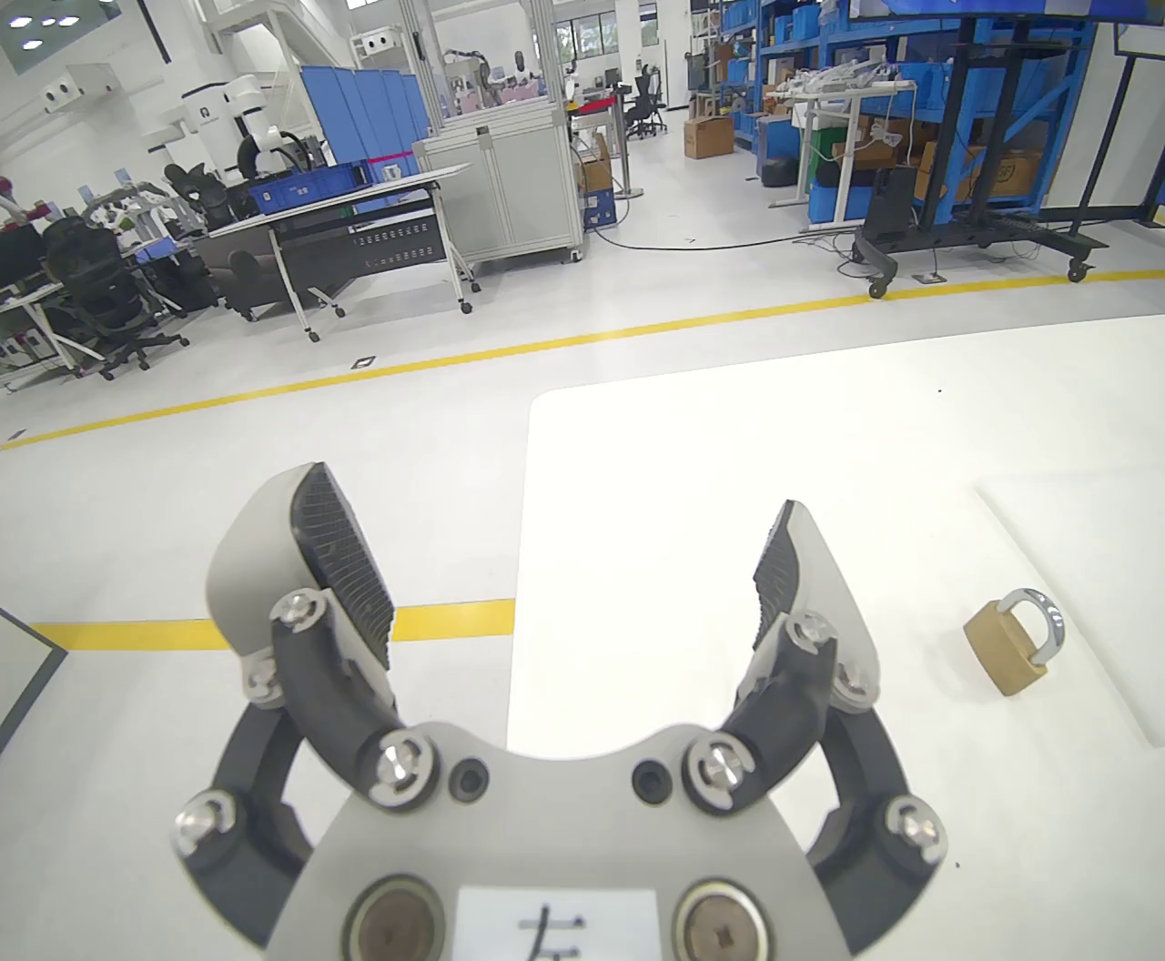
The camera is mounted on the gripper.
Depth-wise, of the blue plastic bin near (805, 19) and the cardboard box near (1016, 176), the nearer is the cardboard box.
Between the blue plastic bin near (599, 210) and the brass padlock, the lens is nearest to the brass padlock.
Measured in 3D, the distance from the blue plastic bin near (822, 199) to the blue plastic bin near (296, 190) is 3.153 m.
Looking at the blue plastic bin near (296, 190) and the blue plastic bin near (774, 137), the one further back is the blue plastic bin near (774, 137).
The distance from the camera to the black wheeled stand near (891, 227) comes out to 1.955 m.
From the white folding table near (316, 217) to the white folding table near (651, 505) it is 3.070 m.
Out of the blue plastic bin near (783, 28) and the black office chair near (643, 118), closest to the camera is the blue plastic bin.
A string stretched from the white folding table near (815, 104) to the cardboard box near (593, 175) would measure 1.579 m.
